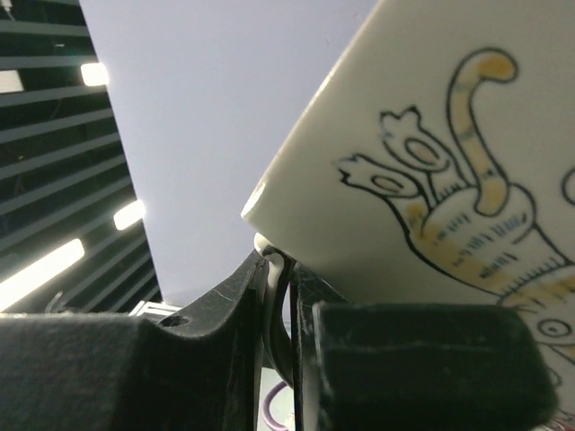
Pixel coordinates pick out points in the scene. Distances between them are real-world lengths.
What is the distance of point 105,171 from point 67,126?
1.350 feet

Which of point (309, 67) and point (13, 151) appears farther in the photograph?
point (13, 151)

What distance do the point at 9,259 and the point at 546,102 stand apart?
7.961 ft

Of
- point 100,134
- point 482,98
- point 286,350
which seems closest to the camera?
point 482,98

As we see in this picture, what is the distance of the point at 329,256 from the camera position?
4.13 inches

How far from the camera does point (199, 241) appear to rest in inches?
29.75

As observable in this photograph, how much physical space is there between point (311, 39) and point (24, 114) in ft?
6.684

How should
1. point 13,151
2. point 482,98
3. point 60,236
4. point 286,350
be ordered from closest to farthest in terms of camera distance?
1. point 482,98
2. point 286,350
3. point 13,151
4. point 60,236

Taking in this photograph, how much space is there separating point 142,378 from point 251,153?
594mm

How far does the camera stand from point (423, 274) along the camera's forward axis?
99mm

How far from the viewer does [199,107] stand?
60.6cm

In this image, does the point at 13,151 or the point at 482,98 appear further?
the point at 13,151

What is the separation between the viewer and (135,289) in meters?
2.617

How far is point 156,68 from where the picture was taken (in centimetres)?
59.9

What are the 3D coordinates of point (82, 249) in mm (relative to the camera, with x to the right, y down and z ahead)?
(-1289, 220, 2129)

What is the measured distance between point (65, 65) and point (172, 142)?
1853mm

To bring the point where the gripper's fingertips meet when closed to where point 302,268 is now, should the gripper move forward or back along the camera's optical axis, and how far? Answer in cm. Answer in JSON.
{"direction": "back", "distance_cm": 3.0}

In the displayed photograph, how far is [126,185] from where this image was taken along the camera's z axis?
2558 millimetres

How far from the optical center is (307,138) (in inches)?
3.42

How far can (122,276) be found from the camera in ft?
8.171

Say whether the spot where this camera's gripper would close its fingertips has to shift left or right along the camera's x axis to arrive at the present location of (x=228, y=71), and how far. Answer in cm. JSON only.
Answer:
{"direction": "left", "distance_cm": 10.1}

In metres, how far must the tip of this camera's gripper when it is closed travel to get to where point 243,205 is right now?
0.535

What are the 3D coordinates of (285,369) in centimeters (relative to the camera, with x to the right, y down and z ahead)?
(-0.3, 5.0, 11.2)

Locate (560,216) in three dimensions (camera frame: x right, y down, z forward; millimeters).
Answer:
(63, 1, 82)

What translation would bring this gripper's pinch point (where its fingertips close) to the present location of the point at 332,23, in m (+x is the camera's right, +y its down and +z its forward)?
(0.056, -0.277, 0.332)

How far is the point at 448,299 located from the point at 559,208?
37 millimetres

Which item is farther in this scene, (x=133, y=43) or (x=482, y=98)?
(x=133, y=43)
